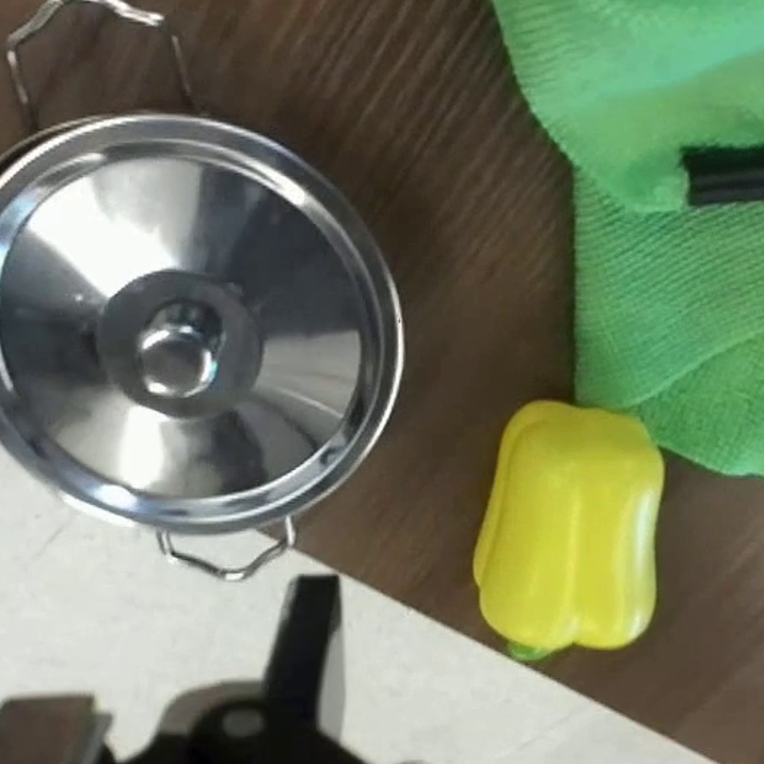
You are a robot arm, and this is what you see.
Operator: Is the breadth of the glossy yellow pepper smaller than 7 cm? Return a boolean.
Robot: True
